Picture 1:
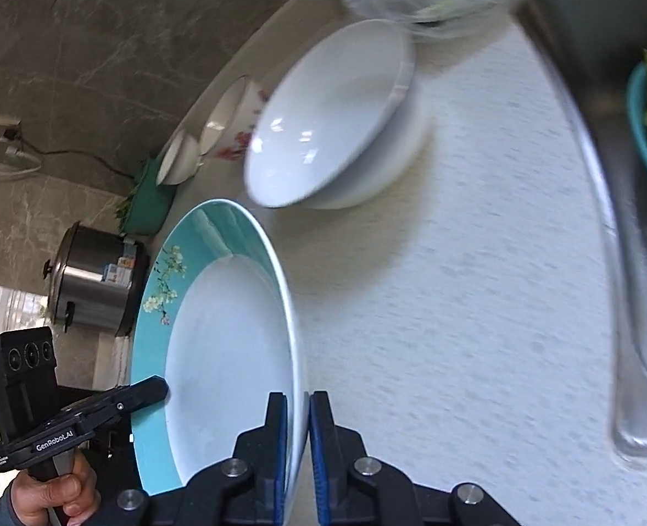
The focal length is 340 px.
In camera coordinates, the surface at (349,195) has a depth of 176mm.
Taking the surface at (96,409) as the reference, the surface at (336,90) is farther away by 79mm.
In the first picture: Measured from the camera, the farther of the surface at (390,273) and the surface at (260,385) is the surface at (390,273).
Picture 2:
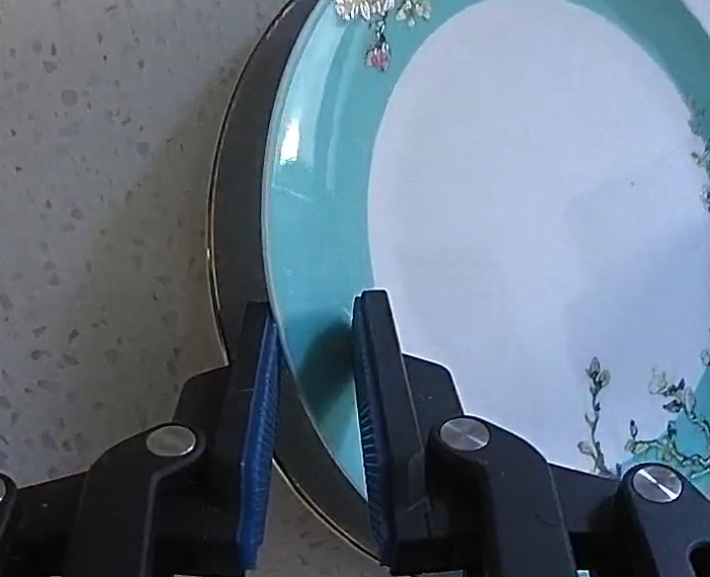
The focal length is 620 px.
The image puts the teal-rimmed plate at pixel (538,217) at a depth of 187mm.
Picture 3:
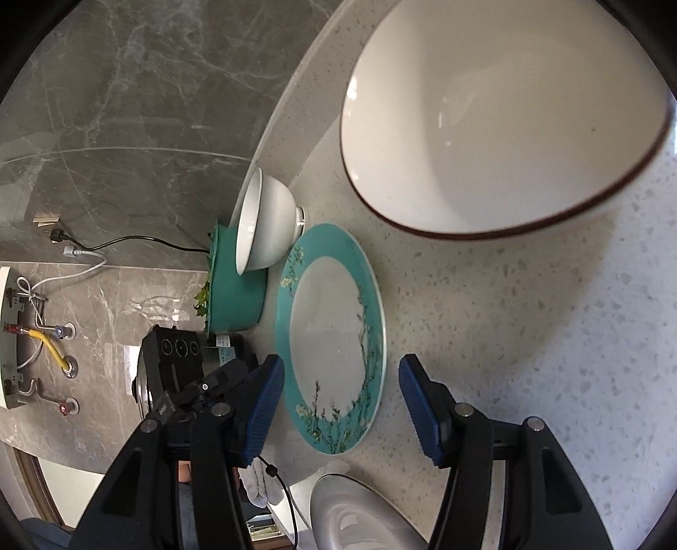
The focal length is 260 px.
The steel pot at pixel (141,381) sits 284mm from the camera.
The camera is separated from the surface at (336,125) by 228mm.
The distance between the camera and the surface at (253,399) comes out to 79mm.
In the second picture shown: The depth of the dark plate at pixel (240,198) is 142mm.
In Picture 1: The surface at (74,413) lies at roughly 164mm from the camera.
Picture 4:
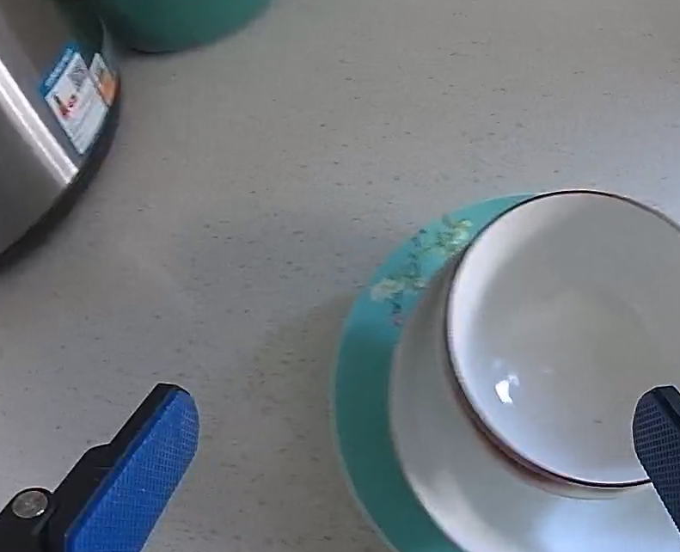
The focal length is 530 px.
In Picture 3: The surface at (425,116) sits 122mm from the camera.
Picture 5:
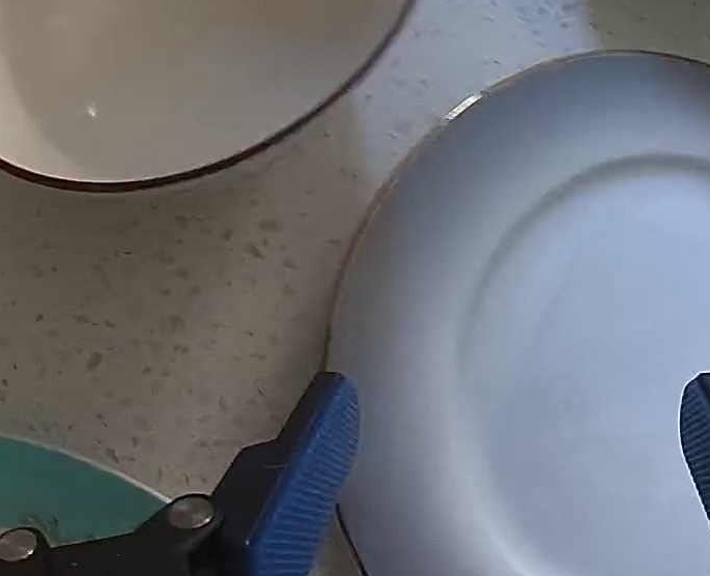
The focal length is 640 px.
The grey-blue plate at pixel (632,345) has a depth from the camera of 160mm.
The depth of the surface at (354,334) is 153mm.
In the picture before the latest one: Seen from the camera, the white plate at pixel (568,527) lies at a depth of 162mm.
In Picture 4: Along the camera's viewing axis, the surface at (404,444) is 184mm out.
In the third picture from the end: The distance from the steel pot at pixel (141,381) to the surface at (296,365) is 252mm.
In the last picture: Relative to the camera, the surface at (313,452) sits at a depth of 97mm.
